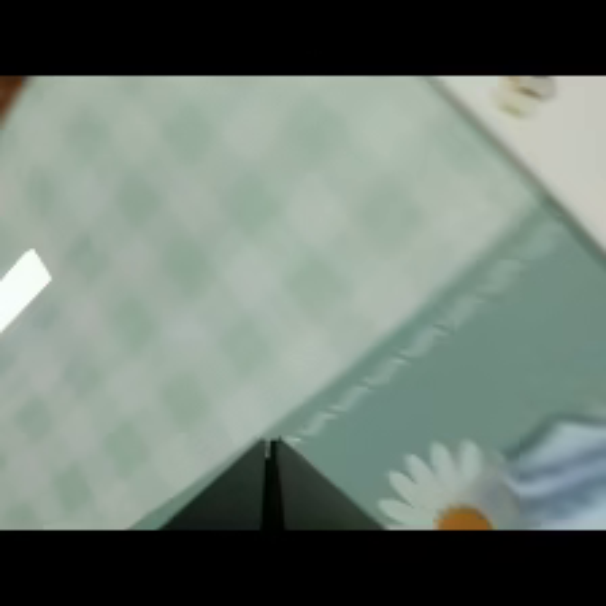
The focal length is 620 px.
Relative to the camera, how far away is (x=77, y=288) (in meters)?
0.579

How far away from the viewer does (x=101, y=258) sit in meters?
0.567

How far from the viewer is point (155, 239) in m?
0.541

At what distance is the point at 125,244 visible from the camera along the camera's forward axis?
0.556m

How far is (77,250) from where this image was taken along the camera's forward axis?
0.577 m

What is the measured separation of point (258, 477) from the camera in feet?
0.537

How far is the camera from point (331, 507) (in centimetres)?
14.3

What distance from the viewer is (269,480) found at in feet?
0.564
